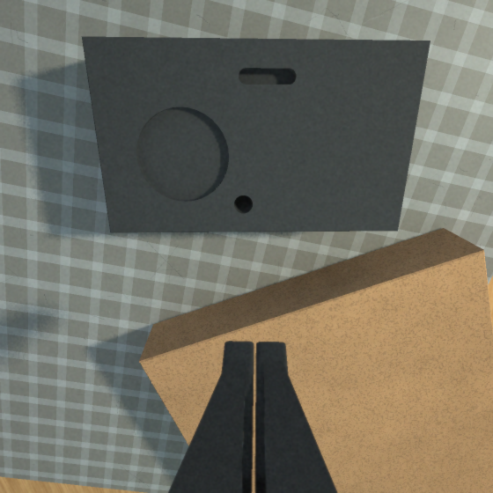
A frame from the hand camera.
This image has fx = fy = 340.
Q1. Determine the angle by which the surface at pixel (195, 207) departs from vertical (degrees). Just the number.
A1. 90

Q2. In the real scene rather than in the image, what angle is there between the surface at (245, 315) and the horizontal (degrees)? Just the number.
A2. 90

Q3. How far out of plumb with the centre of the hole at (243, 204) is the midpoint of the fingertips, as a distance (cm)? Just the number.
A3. 3.6

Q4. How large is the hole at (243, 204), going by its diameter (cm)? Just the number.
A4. 0.9

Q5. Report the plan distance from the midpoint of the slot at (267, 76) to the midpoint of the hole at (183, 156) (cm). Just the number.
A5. 4.7

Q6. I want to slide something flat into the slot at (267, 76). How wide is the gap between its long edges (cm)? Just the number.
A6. 0.6

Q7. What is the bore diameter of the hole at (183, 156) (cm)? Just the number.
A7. 4.0

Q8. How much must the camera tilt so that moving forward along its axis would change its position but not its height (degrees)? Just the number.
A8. 69

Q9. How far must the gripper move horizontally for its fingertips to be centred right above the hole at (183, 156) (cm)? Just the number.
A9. 6.4

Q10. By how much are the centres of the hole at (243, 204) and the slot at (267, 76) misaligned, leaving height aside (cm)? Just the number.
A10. 5.3

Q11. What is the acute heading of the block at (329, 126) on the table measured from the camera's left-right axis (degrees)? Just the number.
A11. 0

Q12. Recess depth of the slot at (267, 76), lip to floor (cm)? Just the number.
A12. 0.6

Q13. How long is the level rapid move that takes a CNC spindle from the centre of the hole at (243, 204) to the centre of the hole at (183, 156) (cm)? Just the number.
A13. 3.4

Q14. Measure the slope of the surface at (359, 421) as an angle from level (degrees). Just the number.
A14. 0

